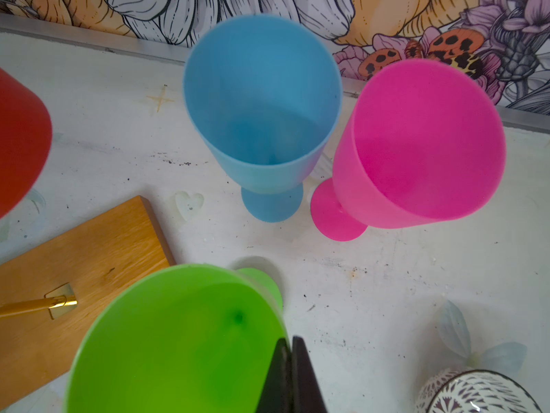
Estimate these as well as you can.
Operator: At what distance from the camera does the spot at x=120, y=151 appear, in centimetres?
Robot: Approximately 29.8 centimetres.
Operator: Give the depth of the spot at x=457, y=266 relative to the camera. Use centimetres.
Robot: That's 25.9 centimetres.
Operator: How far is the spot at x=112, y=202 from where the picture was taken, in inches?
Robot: It's 11.2 inches away.
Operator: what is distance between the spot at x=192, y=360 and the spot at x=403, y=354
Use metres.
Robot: It's about 0.230 metres.
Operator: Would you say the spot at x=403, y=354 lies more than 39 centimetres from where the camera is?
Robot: No
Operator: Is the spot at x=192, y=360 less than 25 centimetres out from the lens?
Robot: Yes
